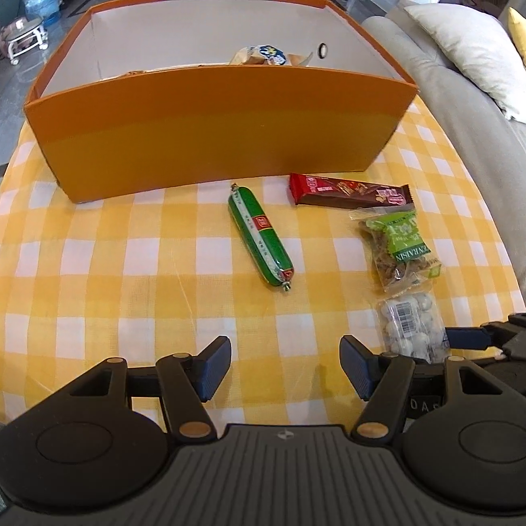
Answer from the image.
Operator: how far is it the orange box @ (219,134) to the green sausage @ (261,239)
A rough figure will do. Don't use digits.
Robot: eight centimetres
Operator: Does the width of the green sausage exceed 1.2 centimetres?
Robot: yes
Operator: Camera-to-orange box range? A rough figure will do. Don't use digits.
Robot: twenty centimetres
